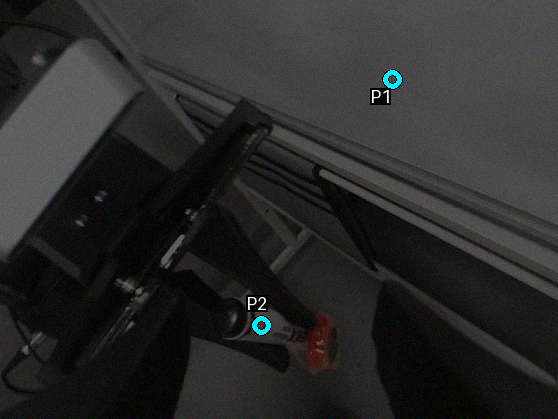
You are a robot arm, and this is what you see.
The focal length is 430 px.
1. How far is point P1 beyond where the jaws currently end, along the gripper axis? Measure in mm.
190
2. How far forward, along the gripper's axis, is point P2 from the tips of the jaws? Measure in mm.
45
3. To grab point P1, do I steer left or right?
right
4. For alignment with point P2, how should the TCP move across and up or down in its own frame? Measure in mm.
left: 9, down: 37
